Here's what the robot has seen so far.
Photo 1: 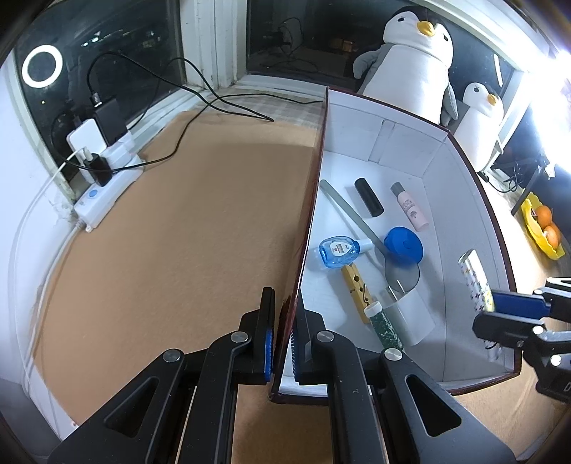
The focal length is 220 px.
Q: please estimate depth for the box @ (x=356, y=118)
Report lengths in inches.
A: Approximately 10.1 inches.
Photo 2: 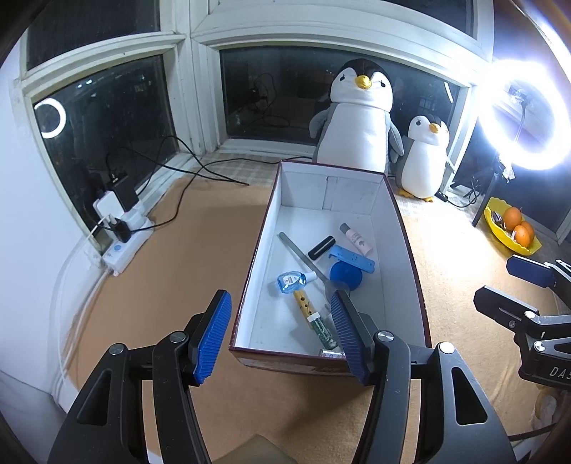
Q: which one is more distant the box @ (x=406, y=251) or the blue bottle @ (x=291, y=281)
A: Farther: the blue bottle
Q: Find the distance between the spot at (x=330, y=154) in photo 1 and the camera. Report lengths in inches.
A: Roughly 12.1 inches.
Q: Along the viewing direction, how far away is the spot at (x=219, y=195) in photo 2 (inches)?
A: About 18.2 inches from the camera.
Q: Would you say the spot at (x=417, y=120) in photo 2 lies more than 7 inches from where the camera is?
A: yes
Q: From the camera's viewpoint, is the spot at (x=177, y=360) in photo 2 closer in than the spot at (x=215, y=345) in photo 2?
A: yes
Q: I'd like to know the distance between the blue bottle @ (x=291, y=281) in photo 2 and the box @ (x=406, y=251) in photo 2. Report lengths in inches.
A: Close to 6.3 inches.
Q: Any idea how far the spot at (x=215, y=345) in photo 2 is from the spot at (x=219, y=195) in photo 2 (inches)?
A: 16.4 inches or so.
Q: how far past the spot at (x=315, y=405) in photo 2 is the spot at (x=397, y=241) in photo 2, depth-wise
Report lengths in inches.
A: The spot at (x=397, y=241) in photo 2 is farther by 2.8 inches.
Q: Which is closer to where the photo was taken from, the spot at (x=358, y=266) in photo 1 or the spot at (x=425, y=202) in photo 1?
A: The spot at (x=358, y=266) in photo 1 is nearer the lens.
